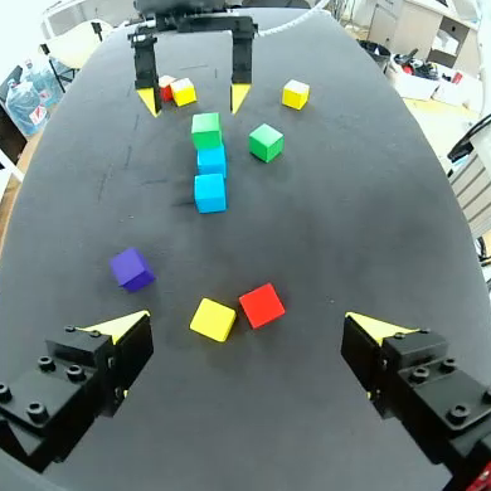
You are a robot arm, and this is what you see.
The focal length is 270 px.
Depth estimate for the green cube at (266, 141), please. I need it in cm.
30.1 centimetres

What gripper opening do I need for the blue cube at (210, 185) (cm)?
3.1 centimetres

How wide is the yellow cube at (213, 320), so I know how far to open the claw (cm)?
3.3 centimetres

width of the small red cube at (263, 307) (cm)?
3.2 centimetres

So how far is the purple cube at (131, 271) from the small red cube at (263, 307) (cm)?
12.8 centimetres

